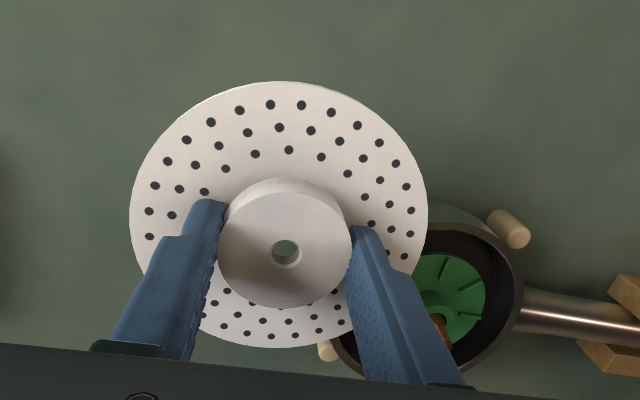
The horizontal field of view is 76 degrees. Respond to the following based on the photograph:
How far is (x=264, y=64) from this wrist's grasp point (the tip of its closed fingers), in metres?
0.090

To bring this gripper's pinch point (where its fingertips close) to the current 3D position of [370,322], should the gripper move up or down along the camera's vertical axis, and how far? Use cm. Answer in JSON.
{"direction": "down", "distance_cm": 2.1}

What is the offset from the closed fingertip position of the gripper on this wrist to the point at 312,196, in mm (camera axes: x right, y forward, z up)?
(11, -19, 15)

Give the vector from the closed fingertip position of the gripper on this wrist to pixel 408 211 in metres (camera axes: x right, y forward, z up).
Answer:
(0.047, 0.001, 0.009)

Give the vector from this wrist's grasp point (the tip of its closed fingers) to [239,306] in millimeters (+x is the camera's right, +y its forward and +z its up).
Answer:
(-19, 11, -29)

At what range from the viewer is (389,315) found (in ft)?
0.346

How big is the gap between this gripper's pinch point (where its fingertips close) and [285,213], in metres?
0.021

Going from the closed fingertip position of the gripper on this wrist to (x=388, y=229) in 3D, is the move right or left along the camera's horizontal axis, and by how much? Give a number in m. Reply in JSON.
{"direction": "right", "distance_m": 0.039}

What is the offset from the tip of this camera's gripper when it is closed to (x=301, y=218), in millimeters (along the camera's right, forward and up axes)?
(7, -17, 7)

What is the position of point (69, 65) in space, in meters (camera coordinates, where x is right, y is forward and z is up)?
(-0.115, 0.186, 0.061)

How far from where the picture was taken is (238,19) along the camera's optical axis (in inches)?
7.29

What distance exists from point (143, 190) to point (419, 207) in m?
0.099

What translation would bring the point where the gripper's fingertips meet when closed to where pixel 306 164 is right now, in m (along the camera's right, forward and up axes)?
(0.009, -0.010, 0.026)

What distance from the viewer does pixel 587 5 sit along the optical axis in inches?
7.81

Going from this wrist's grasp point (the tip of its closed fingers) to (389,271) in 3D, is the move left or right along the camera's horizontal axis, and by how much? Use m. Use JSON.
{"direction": "right", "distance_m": 0.034}

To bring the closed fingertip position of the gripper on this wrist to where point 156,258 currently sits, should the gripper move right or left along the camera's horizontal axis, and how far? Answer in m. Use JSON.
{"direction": "left", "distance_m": 0.028}

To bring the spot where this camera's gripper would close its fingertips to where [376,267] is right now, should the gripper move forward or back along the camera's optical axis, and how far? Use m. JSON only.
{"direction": "back", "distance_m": 0.025}

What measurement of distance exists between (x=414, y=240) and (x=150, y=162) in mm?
100

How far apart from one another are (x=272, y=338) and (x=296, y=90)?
10.2 cm

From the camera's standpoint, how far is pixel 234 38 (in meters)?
0.188
